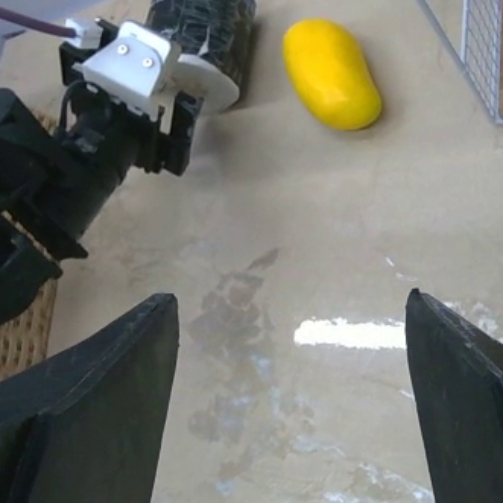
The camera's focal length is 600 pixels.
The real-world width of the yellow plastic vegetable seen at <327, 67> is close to 2.4 inches.
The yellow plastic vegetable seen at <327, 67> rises 2.1 inches from the tabletop.
